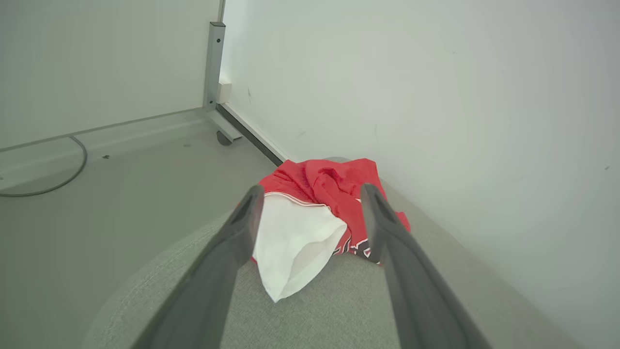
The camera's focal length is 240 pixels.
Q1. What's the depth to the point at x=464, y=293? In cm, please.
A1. 35.6 cm from the camera.

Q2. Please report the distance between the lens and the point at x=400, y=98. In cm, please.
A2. Around 55.2 cm.

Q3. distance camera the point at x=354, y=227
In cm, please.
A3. Close to 33.6 cm.

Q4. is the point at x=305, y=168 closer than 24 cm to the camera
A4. no

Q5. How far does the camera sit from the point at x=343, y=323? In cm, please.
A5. Approximately 26.7 cm.

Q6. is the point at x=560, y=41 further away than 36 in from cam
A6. no

